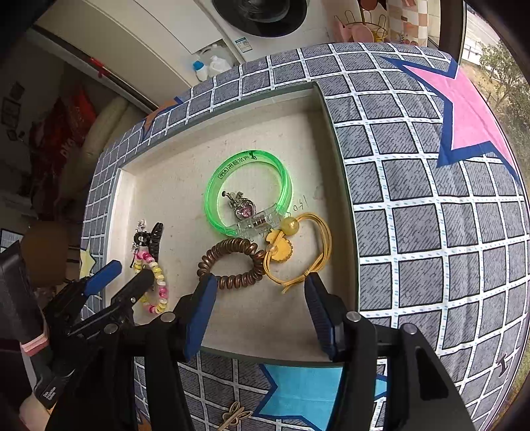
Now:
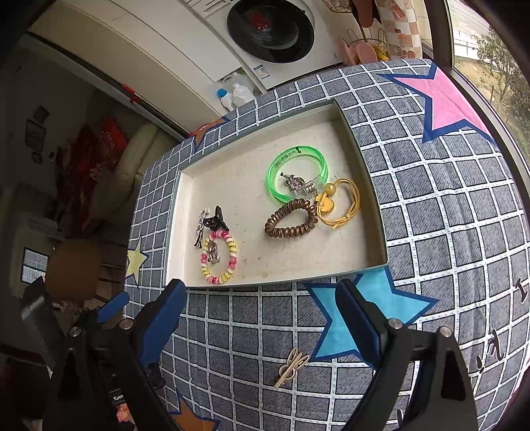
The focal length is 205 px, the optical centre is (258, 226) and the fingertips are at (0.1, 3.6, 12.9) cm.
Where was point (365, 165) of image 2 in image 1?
[347, 190]
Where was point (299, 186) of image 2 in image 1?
[247, 213]
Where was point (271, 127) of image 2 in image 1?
[225, 116]
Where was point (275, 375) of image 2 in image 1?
[219, 418]
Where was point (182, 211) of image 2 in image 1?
[120, 217]
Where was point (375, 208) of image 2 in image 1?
[351, 261]
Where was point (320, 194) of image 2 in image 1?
[275, 231]
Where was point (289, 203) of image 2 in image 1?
[228, 240]
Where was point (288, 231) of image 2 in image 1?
[224, 280]
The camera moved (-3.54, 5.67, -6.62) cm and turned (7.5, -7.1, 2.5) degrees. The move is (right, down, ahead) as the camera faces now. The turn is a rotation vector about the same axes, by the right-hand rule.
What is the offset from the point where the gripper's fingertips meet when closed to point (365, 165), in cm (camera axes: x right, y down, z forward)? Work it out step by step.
Same point in image 1: (347, 190)
Lens distortion: too large to triangulate
Depth by eye ≈ 17.1 cm
Right of the camera ≈ 10.2 cm
Down from the camera ≈ -5.9 cm
From the fingertips = (right, down, depth) − fingertips = (10.2, -5.9, 17.1) − (0.1, 3.6, 12.9) = (10.1, -9.5, 4.2) cm
If I closed now, would that point be between the fingertips? no
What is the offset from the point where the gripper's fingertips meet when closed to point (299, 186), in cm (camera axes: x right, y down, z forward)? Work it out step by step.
Same point in image 1: (247, 213)
Lens distortion: small
Without the rotation = (247, 213) rotated by (-7.5, 7.1, -2.5) degrees = (272, 240)
Parallax in y = 240 − 186 = 54 px
Pixels from centre = 240 − 226 = 14 px
Depth = (focal length × move down − pixels from centre × move ahead) / parallax = (205 × 5.67 − 14 × (-6.62)) / 54 = (1162.35 − (-92.68)) / 54 = 1255.03 / 54 = 23.2 cm
Right of the camera = (x − centre x) × depth / focal length = (299 − 258) × 23.2 / 205 = 4.6 cm
Down from the camera = (y − centre y) × depth / focal length = (186 − 226) × 23.2 / 205 = -4.5 cm
From the fingertips = (right, down, depth) − fingertips = (4.6, -4.5, 23.2) − (0.1, 3.6, 12.9) = (4.5, -8.1, 10.3) cm
If I closed now, would that point be between the fingertips? no
